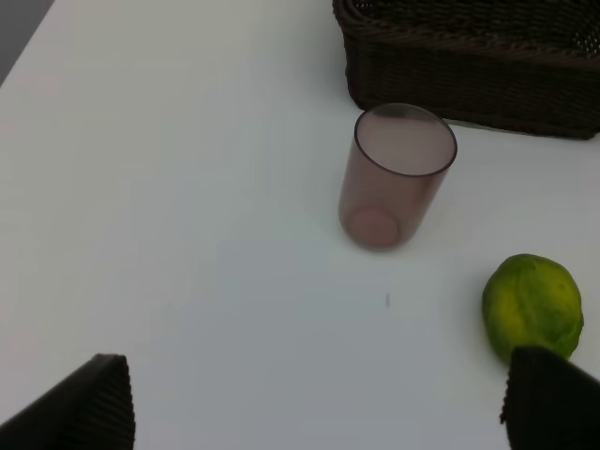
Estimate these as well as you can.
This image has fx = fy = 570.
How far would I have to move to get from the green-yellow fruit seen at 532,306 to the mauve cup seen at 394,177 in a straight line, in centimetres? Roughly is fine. Straight-line distance, the green-yellow fruit seen at 532,306 to the mauve cup seen at 394,177: 12 cm.
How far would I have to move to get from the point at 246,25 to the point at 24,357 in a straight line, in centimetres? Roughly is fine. Straight-line distance, the point at 246,25 to the point at 24,357: 38 cm.
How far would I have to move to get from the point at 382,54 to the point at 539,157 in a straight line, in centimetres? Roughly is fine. Straight-line distance, the point at 382,54 to the point at 539,157: 18 cm.
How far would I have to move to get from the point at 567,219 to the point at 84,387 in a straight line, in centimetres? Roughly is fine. Straight-line distance, the point at 567,219 to the point at 84,387: 46 cm.
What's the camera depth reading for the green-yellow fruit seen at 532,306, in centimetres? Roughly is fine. Judging by eye, the green-yellow fruit seen at 532,306 is 36 cm from the camera.
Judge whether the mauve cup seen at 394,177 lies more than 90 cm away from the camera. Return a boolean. false
